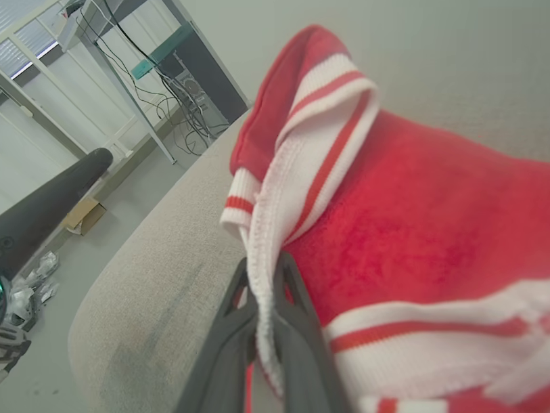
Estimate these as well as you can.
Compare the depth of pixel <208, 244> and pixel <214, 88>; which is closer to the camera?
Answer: The nearer one is pixel <208, 244>.
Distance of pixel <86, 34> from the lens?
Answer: The camera is 1.29 m from pixel <86, 34>.
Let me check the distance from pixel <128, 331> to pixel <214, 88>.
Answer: Estimated: 1.37 m.
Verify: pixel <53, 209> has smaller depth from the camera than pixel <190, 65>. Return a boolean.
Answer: true
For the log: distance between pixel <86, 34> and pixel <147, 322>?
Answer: Straight line: 1.40 m.
